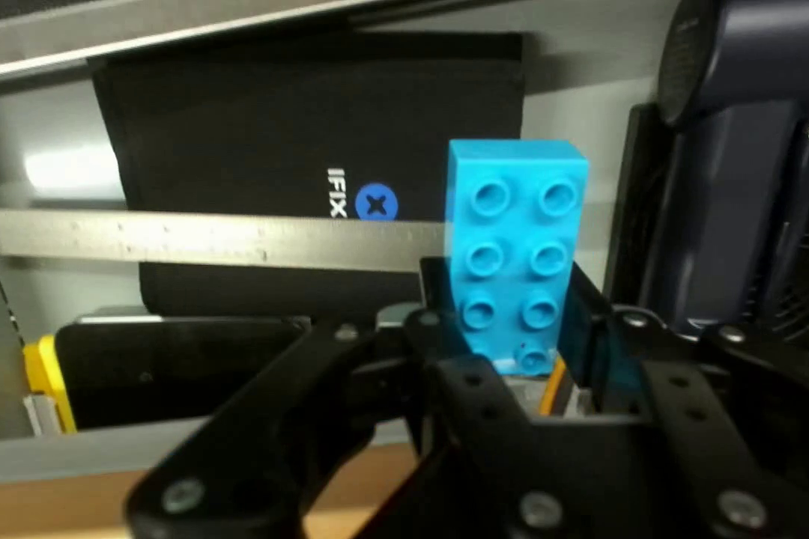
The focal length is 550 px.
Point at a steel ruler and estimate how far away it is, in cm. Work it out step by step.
Pixel: (213, 239)
Edge pixels: (214, 264), (216, 215)
Apparent span = √((216 − 214)² + (264 − 215)²) = 49 px
Physical span ≈ 2.6 cm
Depth = focal length × physical span ÷ apparent span = 550 × 2.6 ÷ 49 = 29.2 cm
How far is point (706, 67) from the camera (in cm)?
23.6
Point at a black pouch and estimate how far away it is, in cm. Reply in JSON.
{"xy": [281, 135], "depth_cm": 28.0}
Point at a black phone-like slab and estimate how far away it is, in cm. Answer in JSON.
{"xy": [168, 367], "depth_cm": 32.1}
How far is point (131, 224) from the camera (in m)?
0.291
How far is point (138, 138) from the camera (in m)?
0.286
